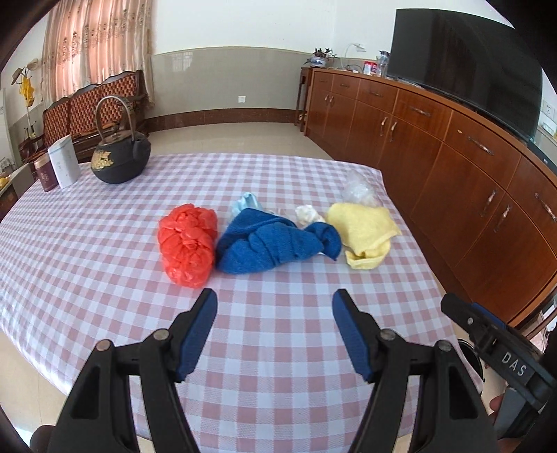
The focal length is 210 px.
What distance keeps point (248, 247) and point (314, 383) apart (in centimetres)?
14.5

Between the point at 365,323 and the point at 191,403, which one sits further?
the point at 191,403

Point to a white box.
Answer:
(64, 162)

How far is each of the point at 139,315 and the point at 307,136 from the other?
223.2cm

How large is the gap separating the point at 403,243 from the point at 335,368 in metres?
0.219

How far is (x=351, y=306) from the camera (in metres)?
0.095

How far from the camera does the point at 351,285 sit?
226 mm

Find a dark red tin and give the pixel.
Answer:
[45,173]

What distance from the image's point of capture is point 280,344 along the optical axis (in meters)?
0.175

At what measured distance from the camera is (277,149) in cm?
168.6

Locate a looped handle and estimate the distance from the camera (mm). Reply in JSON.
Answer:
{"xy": [130, 118], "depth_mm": 285}

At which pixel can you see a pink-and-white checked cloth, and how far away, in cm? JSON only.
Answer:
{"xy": [279, 348], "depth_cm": 17.2}

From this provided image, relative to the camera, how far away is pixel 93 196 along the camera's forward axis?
0.325 metres

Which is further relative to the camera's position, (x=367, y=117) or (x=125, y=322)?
(x=367, y=117)

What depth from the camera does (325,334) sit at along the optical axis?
0.602 ft

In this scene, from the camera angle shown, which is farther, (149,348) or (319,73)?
(319,73)

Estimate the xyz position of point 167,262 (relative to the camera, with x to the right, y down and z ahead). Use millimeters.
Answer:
(-101, 25, 187)

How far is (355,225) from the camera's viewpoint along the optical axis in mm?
233

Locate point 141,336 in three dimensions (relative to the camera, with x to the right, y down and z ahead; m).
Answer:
(-0.128, 0.096, 0.163)

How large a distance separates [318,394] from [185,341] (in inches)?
5.39

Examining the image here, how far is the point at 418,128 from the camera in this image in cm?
76.8
